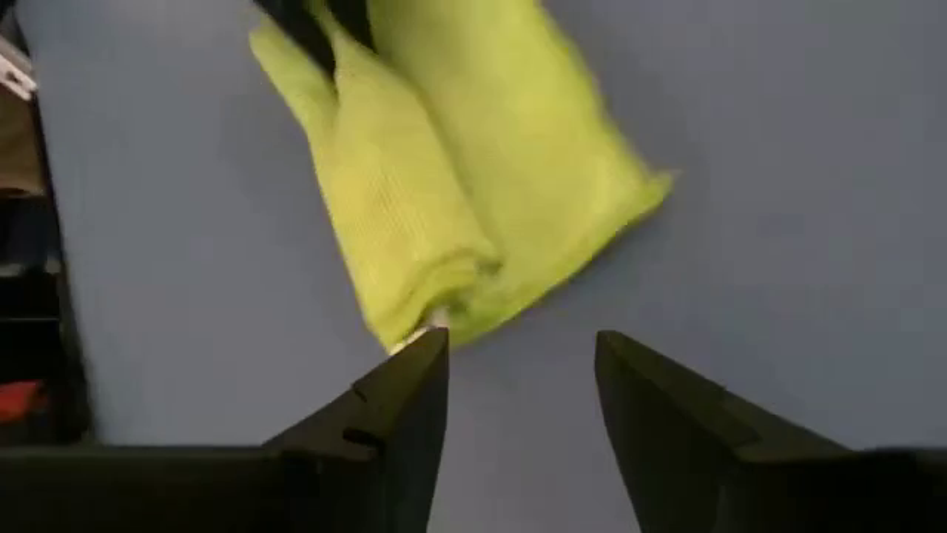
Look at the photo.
offset to the small lime-green towel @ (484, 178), gripper frame: Left by 0.7 cm / up by 2.7 cm / forward by 6.9 cm
